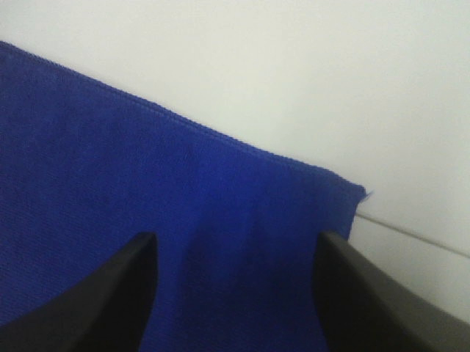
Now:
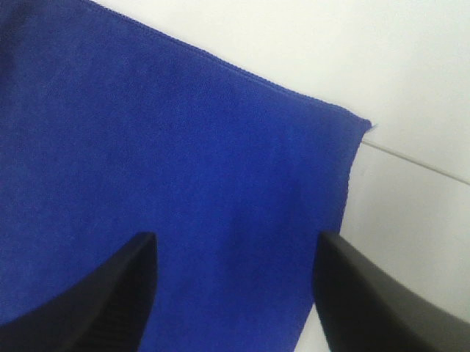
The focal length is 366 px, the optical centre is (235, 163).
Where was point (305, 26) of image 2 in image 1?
[277, 76]
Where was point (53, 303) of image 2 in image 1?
on the gripper
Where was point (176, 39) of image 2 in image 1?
[119, 90]
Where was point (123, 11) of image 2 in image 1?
[55, 57]
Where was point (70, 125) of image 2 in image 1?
out of view
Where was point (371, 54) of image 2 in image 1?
[356, 108]
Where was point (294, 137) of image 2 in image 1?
[271, 210]
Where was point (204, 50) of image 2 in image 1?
[155, 103]
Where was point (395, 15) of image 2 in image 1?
[379, 64]
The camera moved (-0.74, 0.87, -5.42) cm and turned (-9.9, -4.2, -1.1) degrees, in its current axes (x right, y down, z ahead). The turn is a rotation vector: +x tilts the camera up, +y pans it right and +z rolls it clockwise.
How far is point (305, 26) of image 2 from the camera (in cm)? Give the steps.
Match in image 1: (277, 76)
Lens distortion: small
Without the rotation = (277, 76) rotated by (9.9, 4.2, 1.1) degrees = (310, 5)
Parallax in y = 5 - 26 = -21 px
Pixels from centre = 5 - 163 = -158 px
Depth = (focal length × move down - pixels from centre × move ahead) / parallax = (366 × 0.87 - (-158) × (-5.42)) / (-21) = (318.42 - 856.36) / (-21) = -537.94 / (-21) = 25.6 cm
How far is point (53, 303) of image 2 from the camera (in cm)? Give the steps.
Match in image 1: it moves with the camera, so can't triangulate
Depth ≈ 7.6 cm
